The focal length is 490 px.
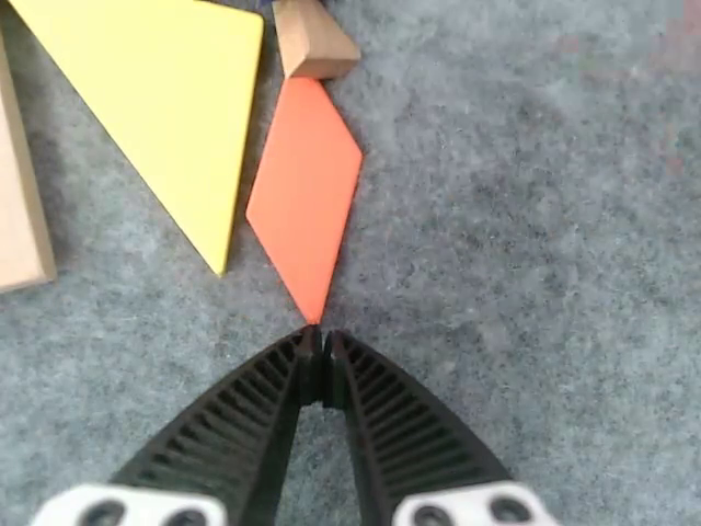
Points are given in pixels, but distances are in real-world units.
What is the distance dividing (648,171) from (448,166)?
6.9 centimetres

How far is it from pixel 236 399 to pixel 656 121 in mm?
156

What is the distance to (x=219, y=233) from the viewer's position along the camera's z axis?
0.409 ft

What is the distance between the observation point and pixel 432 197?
14.5 centimetres

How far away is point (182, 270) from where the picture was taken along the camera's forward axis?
0.425 feet

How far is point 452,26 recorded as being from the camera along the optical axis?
14.9 centimetres

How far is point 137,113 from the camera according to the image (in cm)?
12.3

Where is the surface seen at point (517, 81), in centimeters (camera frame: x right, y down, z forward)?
(4.8, -5.6, 15.3)

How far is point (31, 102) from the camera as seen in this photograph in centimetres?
12.4

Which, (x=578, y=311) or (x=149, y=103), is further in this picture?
(x=578, y=311)

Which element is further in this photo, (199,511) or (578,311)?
(578,311)

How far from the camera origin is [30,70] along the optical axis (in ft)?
0.409

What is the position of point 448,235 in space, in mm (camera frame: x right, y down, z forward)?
(26, -8, 145)

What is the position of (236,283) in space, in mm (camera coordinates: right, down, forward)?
(-34, 5, 132)

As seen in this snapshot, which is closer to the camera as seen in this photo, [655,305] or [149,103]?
[149,103]

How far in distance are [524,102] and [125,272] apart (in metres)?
0.125

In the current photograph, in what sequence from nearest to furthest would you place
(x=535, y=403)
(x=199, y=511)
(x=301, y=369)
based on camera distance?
1. (x=199, y=511)
2. (x=301, y=369)
3. (x=535, y=403)

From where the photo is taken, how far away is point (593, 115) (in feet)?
0.518

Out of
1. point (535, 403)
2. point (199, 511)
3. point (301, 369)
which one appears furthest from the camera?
point (535, 403)

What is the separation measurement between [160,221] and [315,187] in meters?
0.041

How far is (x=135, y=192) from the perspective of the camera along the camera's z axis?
0.420 ft

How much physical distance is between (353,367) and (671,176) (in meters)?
0.127

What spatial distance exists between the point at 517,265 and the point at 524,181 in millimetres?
26
